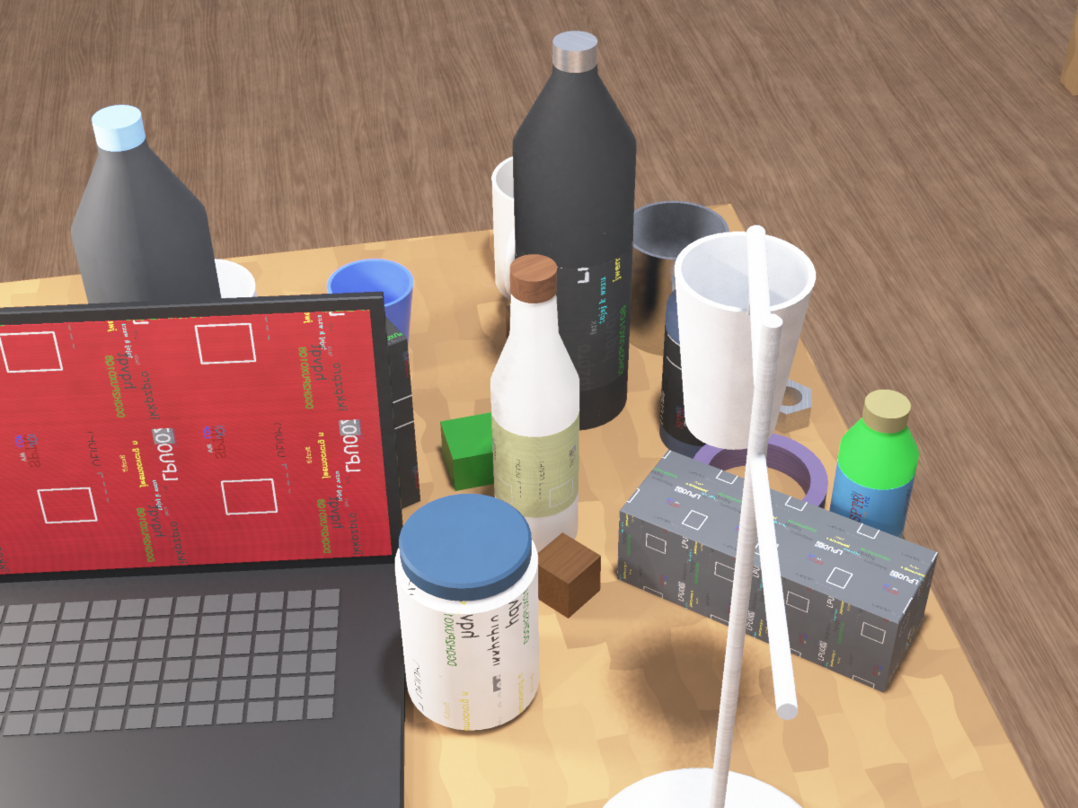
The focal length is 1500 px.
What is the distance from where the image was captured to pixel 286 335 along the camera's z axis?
946 millimetres

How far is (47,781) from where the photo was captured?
91.7 cm

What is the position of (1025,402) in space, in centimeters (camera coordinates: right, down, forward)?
(77.2, -0.2, 238.3)

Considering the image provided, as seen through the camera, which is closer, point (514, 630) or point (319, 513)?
point (514, 630)

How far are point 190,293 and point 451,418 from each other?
27.0 cm

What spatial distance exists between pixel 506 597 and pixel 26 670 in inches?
13.22

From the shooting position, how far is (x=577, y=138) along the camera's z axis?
3.364 feet

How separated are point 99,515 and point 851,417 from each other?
155.9cm

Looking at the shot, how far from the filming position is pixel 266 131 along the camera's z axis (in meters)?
3.059

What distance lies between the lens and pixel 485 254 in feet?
4.490

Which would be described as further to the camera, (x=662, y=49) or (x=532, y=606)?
(x=662, y=49)

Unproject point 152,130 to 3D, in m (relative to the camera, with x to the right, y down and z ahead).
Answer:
(-0.789, -0.558, 3.066)

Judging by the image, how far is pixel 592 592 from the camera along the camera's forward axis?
1.042 m

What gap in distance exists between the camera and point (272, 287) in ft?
4.369

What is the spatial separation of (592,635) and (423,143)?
83.80 inches

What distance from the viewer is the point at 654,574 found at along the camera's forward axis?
1033mm

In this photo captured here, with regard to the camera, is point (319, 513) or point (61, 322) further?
point (319, 513)
